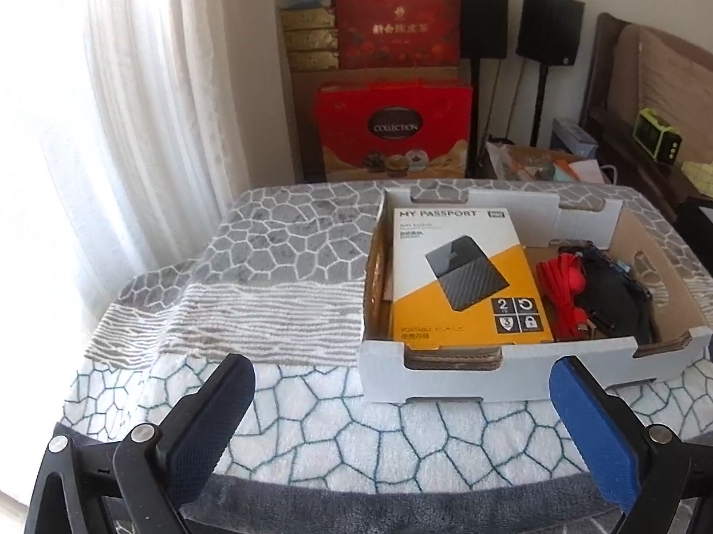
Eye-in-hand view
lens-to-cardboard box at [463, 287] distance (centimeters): 24
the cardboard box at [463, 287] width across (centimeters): 10
